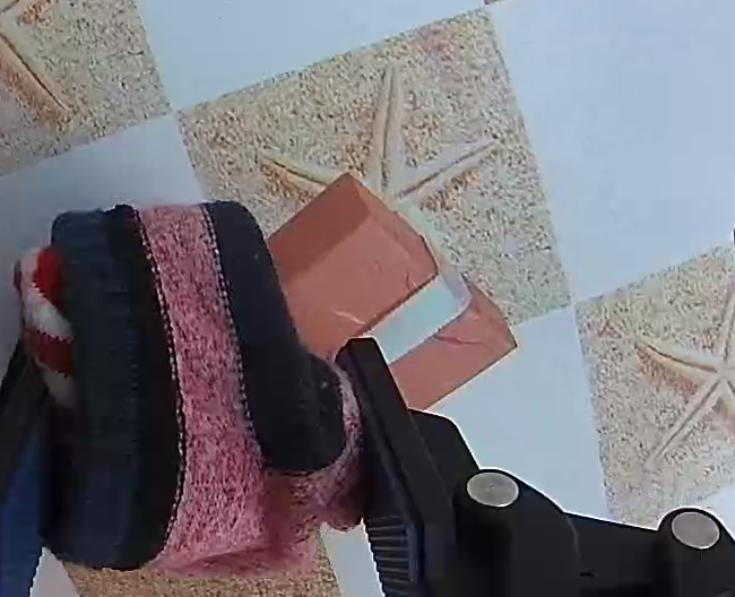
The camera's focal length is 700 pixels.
Input: How much distance separates the camera from the rolled sock at pixel (189,363)?
Output: It's 89 millimetres away.
Input: Determine whether point (732,438) is positioned at a distance of less than 90 millimetres from the camera. Answer yes or no.
Output: no
Input: In this picture, how far from the camera is point (636,0)?
Output: Point (636,0) sits about 129 millimetres away.
